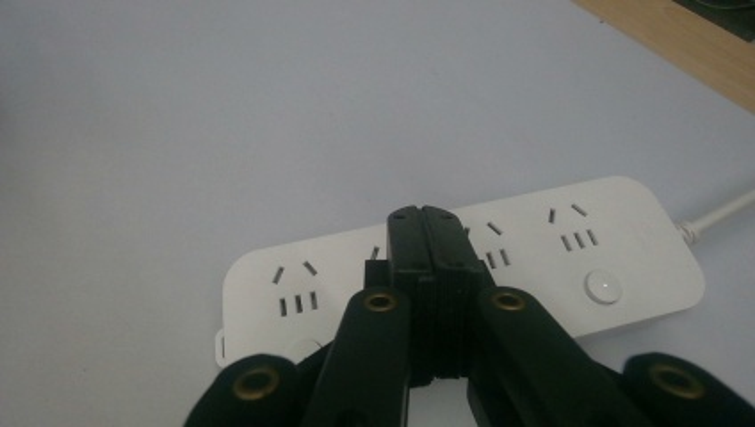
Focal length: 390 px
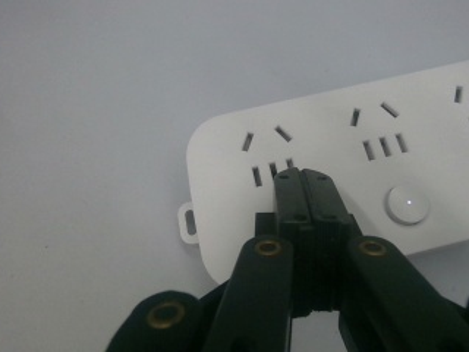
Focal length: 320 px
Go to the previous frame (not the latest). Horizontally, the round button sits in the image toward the right.
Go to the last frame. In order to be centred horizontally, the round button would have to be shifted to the left.
